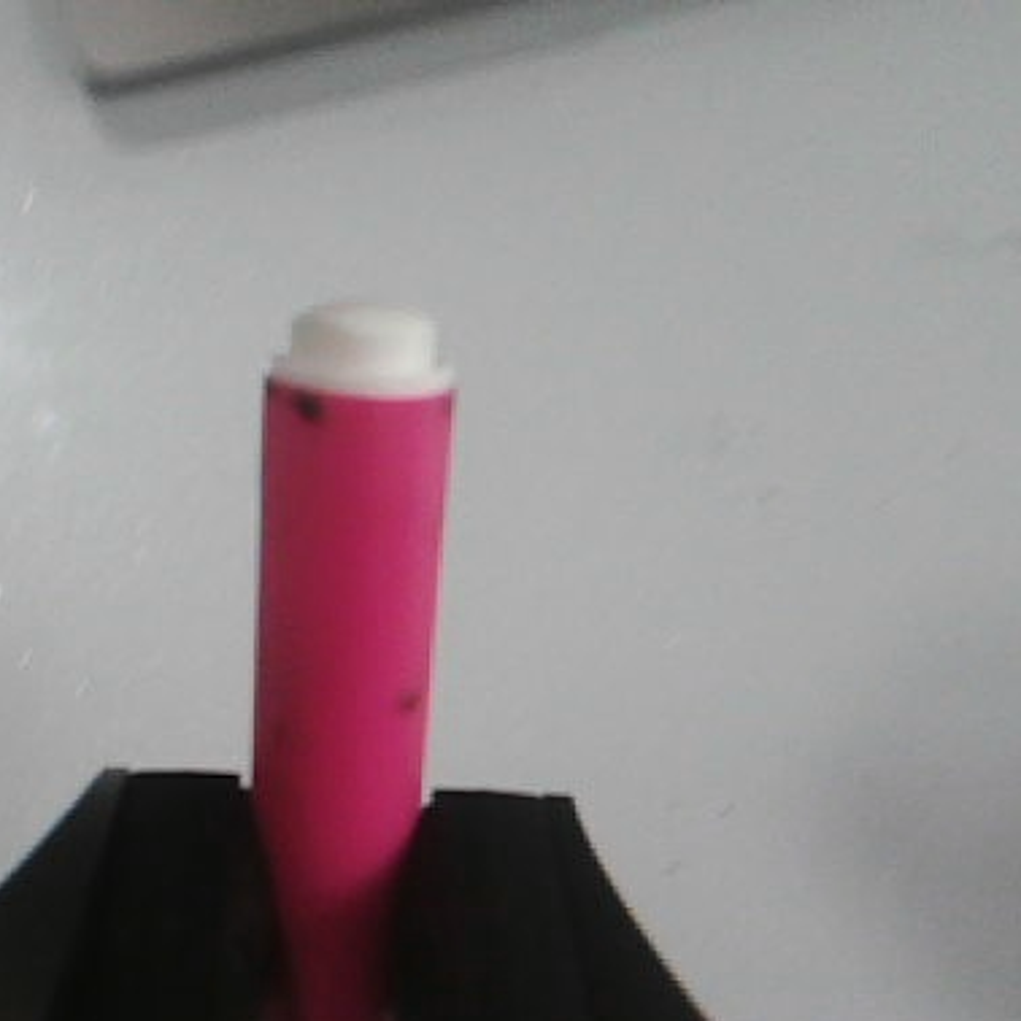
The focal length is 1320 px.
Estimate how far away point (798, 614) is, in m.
0.297
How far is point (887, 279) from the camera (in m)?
0.316
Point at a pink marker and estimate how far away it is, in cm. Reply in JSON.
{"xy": [363, 393], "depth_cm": 9.1}
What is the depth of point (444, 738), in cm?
28.5
